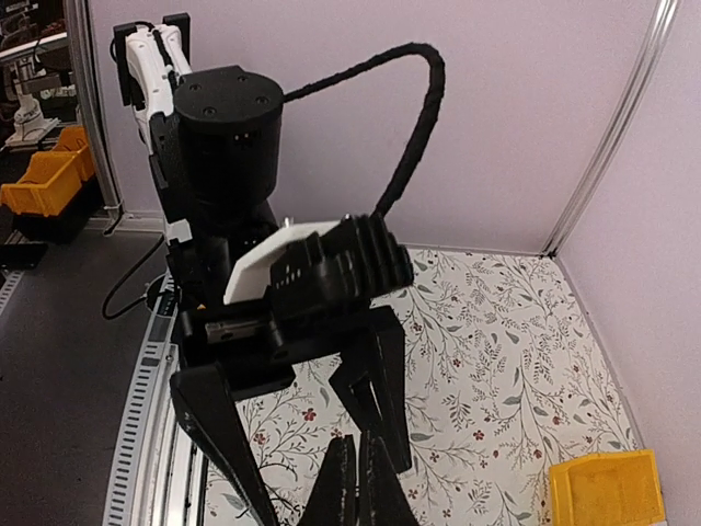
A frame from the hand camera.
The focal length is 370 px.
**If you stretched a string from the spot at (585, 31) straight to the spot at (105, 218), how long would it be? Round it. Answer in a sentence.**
Measured point to point, the spot at (585, 31) and the spot at (105, 218) are 41 inches apart.

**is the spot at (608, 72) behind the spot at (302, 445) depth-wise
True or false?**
true

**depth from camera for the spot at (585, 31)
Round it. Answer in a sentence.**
The camera sees the spot at (585, 31) at a depth of 19 inches.

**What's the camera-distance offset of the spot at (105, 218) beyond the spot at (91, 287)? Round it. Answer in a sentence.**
The distance from the camera to the spot at (105, 218) minus the distance to the spot at (91, 287) comes out to 5 inches.

